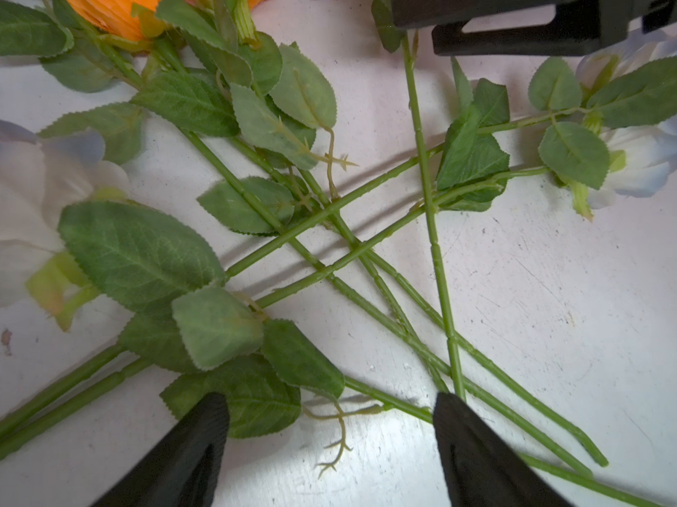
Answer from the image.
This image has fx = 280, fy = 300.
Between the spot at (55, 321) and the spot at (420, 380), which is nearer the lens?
the spot at (55, 321)
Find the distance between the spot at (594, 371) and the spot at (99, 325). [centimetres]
approximately 30.4 centimetres
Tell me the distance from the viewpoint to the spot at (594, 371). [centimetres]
approximately 20.6 centimetres
